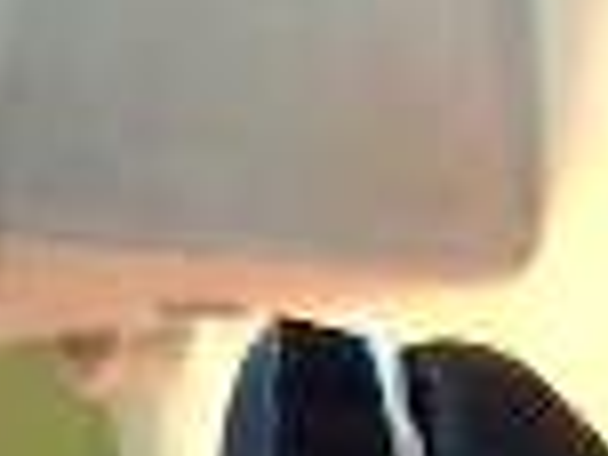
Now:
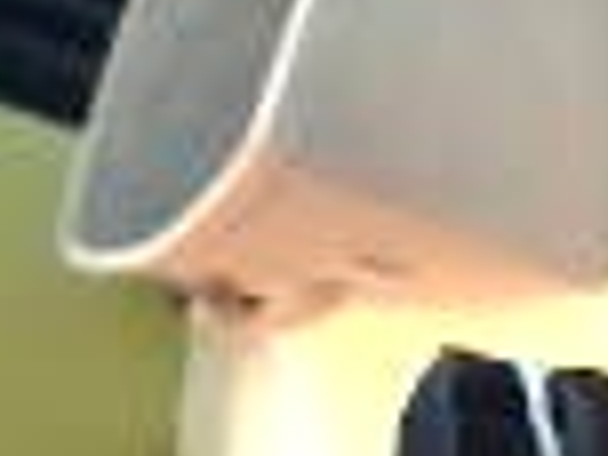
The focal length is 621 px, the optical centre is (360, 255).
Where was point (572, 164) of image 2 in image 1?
[446, 137]
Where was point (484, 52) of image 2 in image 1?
[290, 18]
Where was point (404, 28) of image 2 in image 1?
[156, 14]
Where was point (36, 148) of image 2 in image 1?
out of view
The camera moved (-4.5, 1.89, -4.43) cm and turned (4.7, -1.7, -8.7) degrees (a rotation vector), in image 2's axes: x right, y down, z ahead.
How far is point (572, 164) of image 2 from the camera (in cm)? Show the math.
Same point in image 1: (446, 137)
Lens distortion: too large to triangulate
Estimated depth ≈ 22.4 cm
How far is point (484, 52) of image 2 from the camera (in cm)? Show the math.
Same point in image 1: (290, 18)
Lens distortion: too large to triangulate
Estimated depth ≈ 19.5 cm
